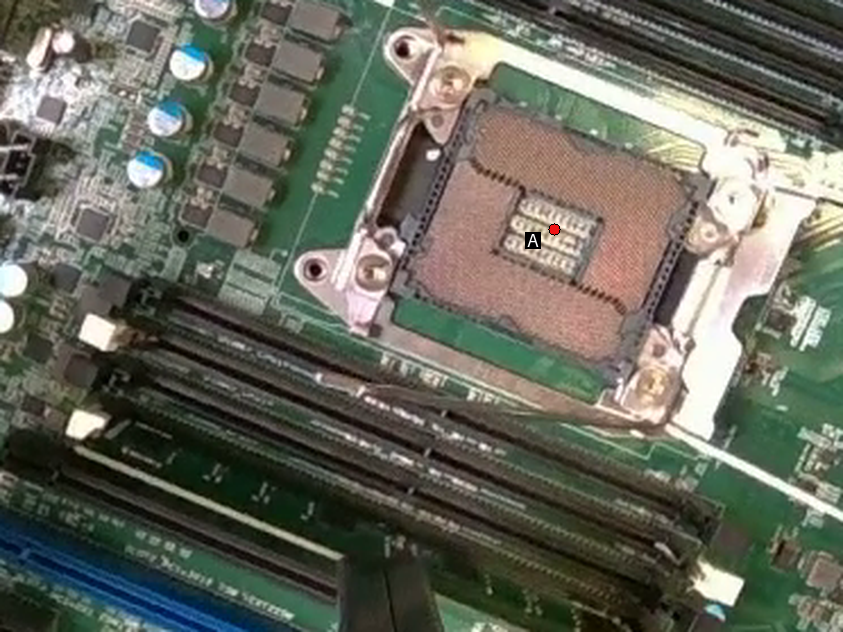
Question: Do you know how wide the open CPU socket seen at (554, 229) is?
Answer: about 3.4 in

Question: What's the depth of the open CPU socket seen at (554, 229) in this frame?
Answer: about 8.2 in

